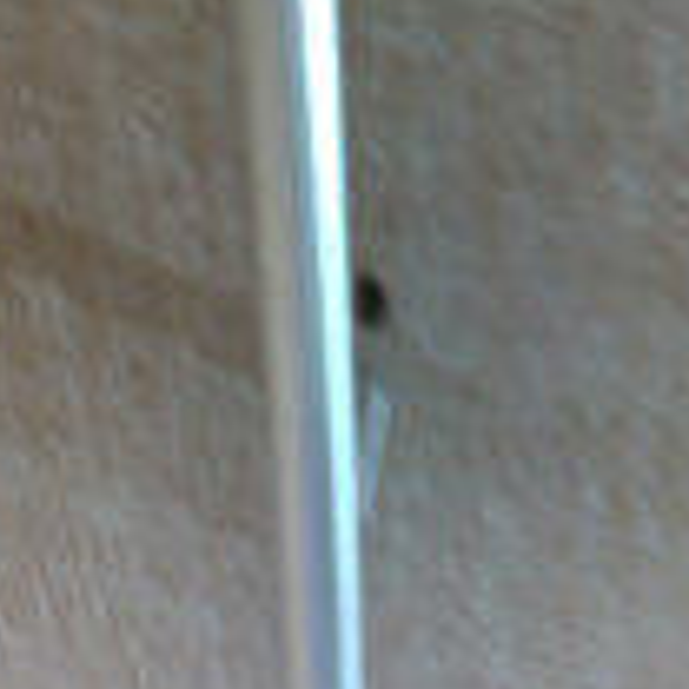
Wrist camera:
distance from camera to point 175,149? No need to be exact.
approximately 125 mm
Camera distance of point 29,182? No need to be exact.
approximately 132 mm
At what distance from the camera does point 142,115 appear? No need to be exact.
approximately 124 mm
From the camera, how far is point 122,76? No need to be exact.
approximately 122 mm
